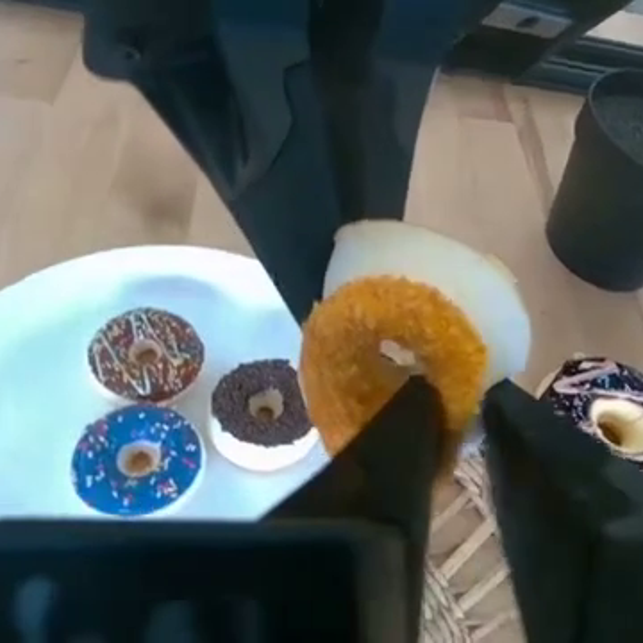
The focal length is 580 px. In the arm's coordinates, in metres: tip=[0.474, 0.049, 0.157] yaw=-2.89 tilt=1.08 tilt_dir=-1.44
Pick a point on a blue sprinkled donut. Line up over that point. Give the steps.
Blue sprinkled donut: at (140, 452)
Going straight down, the gripper lands at: (453, 422)
Gap right in the picture ~ -0.084 m
Gap up in the picture ~ 0.051 m (measured parallel to the ground, though from here the point appears below the landing spot)
Picture right, in the arm's axes = (cos(yaw), sin(yaw)) = (cos(-2.89), sin(-2.89)) = (-0.969, -0.249)
Picture up, in the arm's axes = (-sin(yaw), cos(yaw)) = (0.249, -0.969)
Move = gap right * picture right + gap up * picture up = -0.084 * (-0.969, -0.249) + 0.051 * (0.249, -0.969) = (0.094, -0.029) m
Goal = tip + move = (0.474, 0.049) + (0.094, -0.029) = (0.568, 0.020) m
Distance to move = sqrt(0.094**2 + (-0.029)**2) = 0.098 m
Already lined up (within 0.02 m)? 0.098 >= 0.02, so no
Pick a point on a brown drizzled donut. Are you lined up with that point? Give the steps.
Brown drizzled donut: at (145, 350)
Going straight down, the gripper lands at: (453, 422)
Gap right in the picture ~ -0.094 m
Gap up in the picture ~ 0.097 m
Picture right, in the arm's axes = (cos(yaw), sin(yaw)) = (cos(-2.89), sin(-2.89)) = (-0.969, -0.249)
Picture up, in the arm's axes = (-sin(yaw), cos(yaw)) = (0.249, -0.969)
Move = gap right * picture right + gap up * picture up = -0.094 * (-0.969, -0.249) + 0.097 * (0.249, -0.969) = (0.115, -0.071) m
Goal = tip + move = (0.474, 0.049) + (0.115, -0.071) = (0.589, -0.022) m
Distance to move = sqrt(0.115**2 + (-0.071)**2) = 0.135 m
Lined up (within 0.02 m)? 0.135 >= 0.02, so no
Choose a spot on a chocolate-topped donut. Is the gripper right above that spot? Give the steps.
Chocolate-topped donut: at (263, 406)
Going straight down, the gripper lands at: (453, 422)
Gap right in the picture ~ -0.040 m
Gap up in the picture ~ 0.076 m
Picture right, in the arm's axes = (cos(yaw), sin(yaw)) = (cos(-2.89), sin(-2.89)) = (-0.969, -0.249)
Picture up, in the arm's axes = (-sin(yaw), cos(yaw)) = (0.249, -0.969)
Move = gap right * picture right + gap up * picture up = -0.040 * (-0.969, -0.249) + 0.076 * (0.249, -0.969) = (0.058, -0.064) m
Goal = tip + move = (0.474, 0.049) + (0.058, -0.064) = (0.532, -0.015) m
Distance to move = sqrt(0.058**2 + (-0.064)**2) = 0.086 m
Lined up (within 0.02 m)? 0.086 >= 0.02, so no
